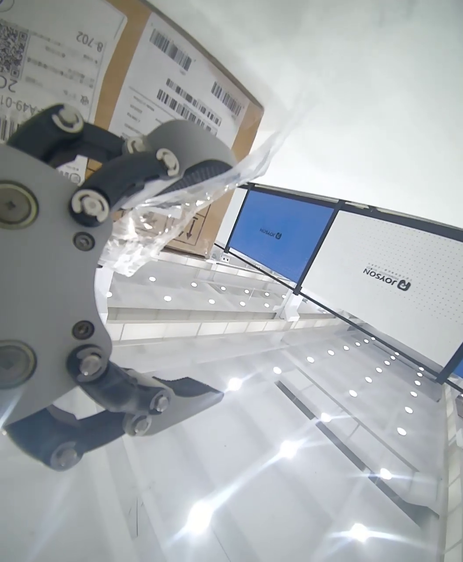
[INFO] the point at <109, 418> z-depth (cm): 7.4
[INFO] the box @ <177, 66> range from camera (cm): 14.7
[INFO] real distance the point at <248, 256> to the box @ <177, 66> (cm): 298.3
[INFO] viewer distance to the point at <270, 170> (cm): 38.1
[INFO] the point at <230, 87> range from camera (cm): 17.4
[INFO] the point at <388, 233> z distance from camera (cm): 190.1
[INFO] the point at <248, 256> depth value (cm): 310.4
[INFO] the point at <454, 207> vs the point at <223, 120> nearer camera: point at <223, 120>
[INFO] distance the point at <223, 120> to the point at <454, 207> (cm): 26.7
